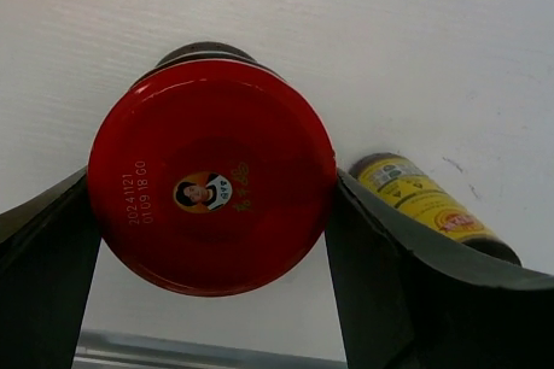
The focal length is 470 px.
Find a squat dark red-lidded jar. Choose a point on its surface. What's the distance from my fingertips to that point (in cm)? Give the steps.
Where the fingertips would meet: pixel (215, 176), depth ≈ 14.9 cm
Squat dark red-lidded jar: pixel (213, 171), depth ≈ 12.0 cm
Ahead = object depth - fingertip depth = 12.0 - 14.9 = -2.9 cm
Right of the fingertips ≈ 0.1 cm
Down from the fingertips ≈ -0.4 cm
Total distance = √(ahead² + right² + down²) = √((-2.9)² + 0.1² + (-0.4)²) = 2.9 cm
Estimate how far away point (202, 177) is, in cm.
12.0
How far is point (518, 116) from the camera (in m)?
0.271
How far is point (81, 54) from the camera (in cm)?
24.8
